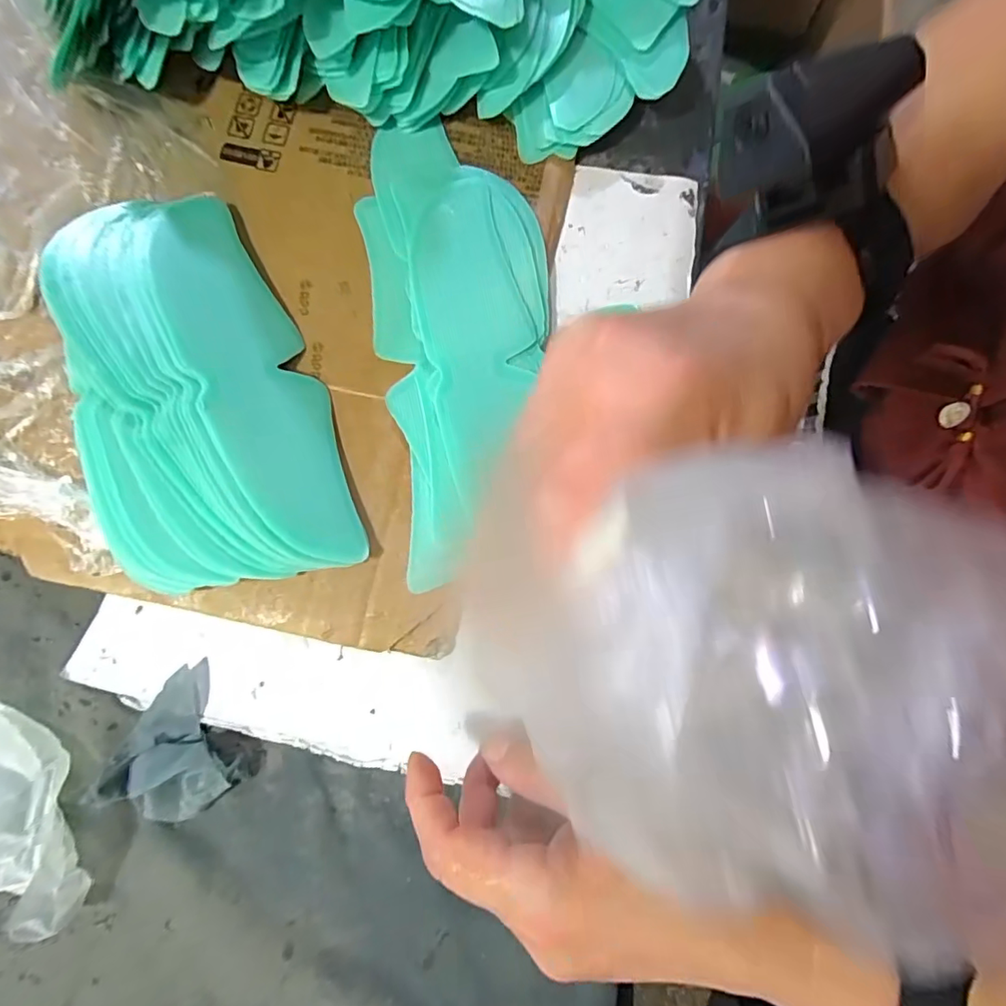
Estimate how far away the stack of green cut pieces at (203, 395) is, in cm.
27.2
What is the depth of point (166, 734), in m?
0.244
